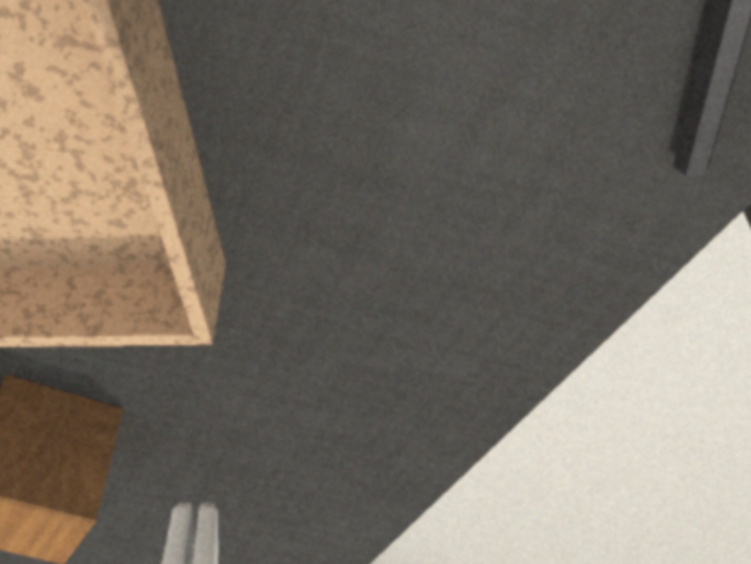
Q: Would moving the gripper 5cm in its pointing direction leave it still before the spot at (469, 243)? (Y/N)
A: Y
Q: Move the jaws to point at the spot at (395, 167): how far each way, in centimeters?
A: 3.5cm right; 1.5cm up
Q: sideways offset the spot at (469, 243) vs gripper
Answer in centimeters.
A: 5.5cm right
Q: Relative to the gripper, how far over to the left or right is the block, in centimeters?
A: 5.9cm left
